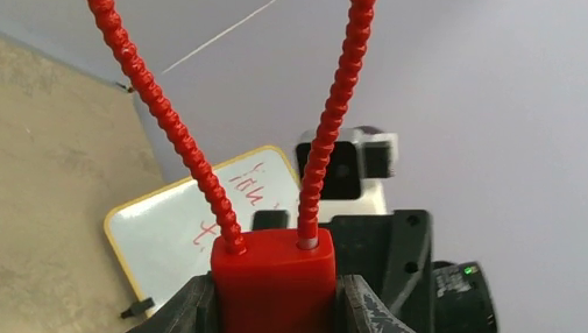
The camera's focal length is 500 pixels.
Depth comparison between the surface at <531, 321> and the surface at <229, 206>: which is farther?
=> the surface at <531, 321>
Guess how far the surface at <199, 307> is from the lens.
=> 11.1 centimeters
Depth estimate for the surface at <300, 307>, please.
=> 13.1 centimeters
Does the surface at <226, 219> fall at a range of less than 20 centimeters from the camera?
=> yes
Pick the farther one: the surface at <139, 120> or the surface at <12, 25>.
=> the surface at <139, 120>
